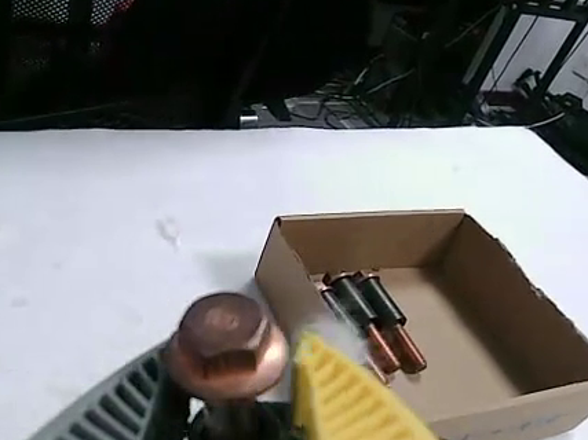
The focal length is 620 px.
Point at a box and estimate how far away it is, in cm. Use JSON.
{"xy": [512, 377], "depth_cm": 38.3}
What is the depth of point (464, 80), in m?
2.15
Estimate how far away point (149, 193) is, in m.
0.43
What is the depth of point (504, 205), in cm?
54.6
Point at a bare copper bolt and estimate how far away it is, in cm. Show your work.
Pixel: (227, 349)
Endpoints: (179, 323), (279, 379)
Size in pixels = sqrt((279 - 179)^2 + (379 - 323)^2) = 115 px
Actual size: about 2.0 cm
Depth = focal length * actual size / size in pixels = 620 * 2.0 / 115 = 10.8 cm
